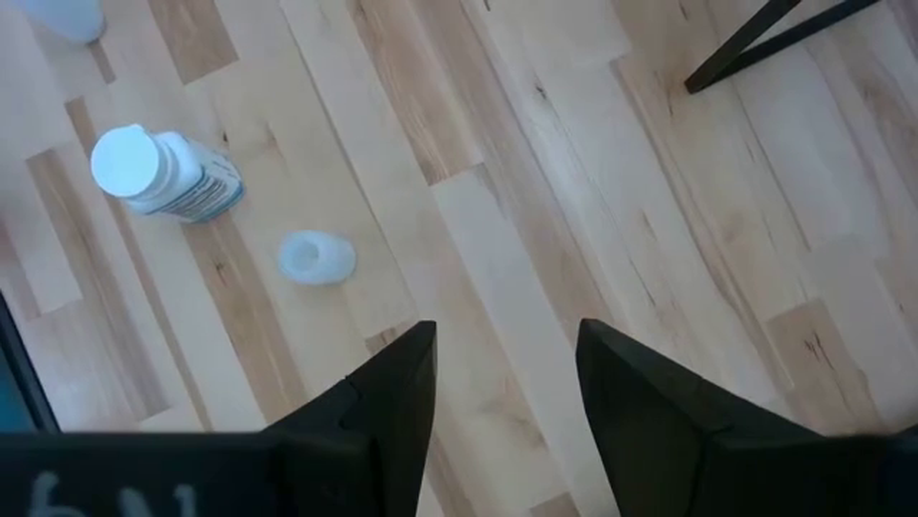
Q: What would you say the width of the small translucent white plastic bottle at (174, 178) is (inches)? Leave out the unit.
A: 2.0
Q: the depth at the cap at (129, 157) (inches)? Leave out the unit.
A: 10.2
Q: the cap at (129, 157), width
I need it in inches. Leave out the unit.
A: 1.6
